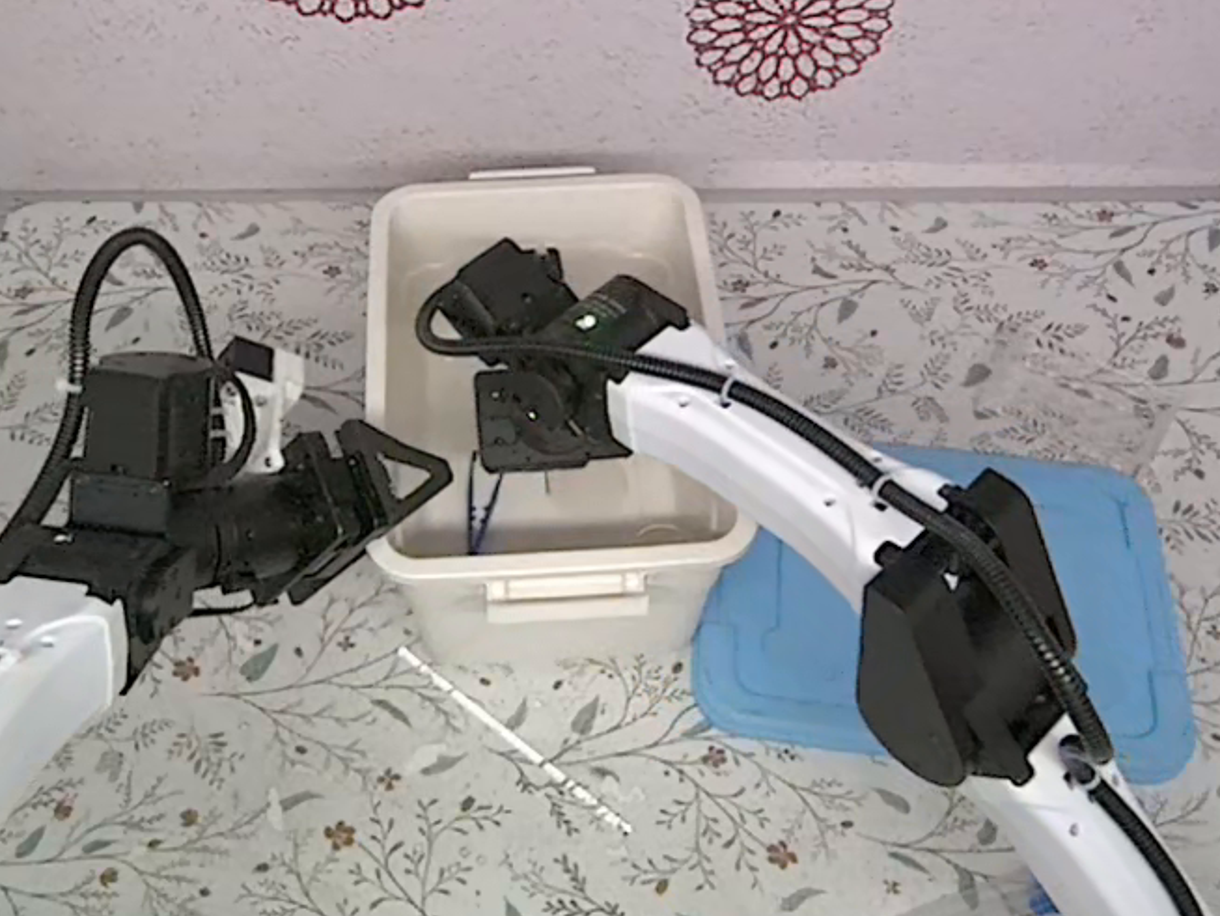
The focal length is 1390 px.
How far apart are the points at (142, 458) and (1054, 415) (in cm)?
72.4
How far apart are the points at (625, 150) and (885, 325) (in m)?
0.281
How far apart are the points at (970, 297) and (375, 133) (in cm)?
53.9
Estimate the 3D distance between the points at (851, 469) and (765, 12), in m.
0.596
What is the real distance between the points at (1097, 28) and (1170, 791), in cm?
61.2
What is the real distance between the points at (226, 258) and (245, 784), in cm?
47.4
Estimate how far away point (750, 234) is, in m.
1.225
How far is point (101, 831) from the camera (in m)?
0.884
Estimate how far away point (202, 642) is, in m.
0.970
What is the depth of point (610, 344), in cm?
73.1
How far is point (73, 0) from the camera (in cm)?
112.1
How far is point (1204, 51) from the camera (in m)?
1.175
